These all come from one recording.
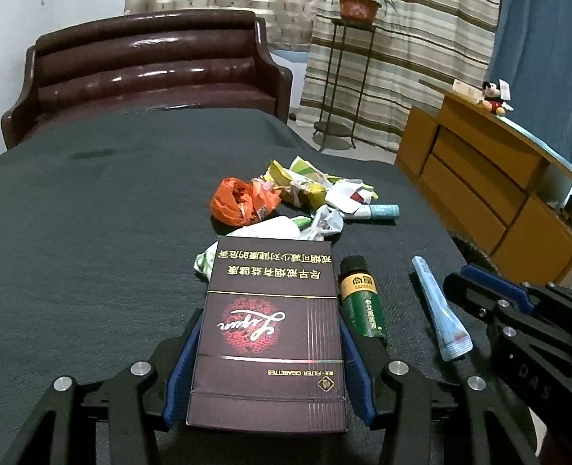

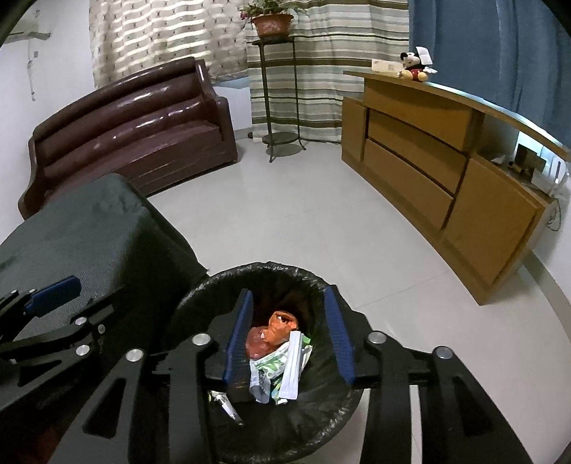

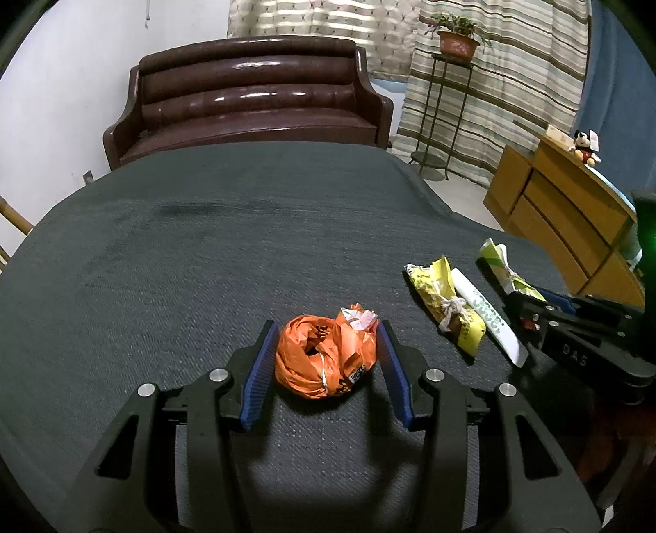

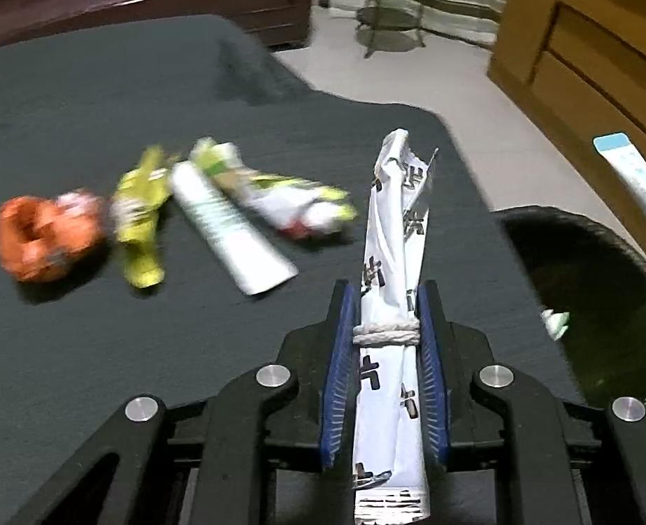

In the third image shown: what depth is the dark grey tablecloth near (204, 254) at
Looking through the camera, the dark grey tablecloth near (204, 254) is about 19.1 cm away.
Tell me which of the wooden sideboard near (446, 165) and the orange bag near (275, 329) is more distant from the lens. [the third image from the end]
Out of the wooden sideboard near (446, 165) and the orange bag near (275, 329), the one further from the camera is the wooden sideboard.
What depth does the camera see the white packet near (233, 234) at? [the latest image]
Relative to the camera, the white packet near (233, 234) sits at a depth of 20.6 cm.
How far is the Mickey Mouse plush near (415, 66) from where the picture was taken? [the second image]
The depth of the Mickey Mouse plush near (415, 66) is 77.8 cm.
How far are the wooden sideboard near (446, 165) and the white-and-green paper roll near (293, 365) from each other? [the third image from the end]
Taking depth into account, the wooden sideboard near (446, 165) and the white-and-green paper roll near (293, 365) are 85.5 cm apart.
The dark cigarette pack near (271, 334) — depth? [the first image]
Along the camera's viewing axis, the dark cigarette pack near (271, 334) is 9.6 cm out.
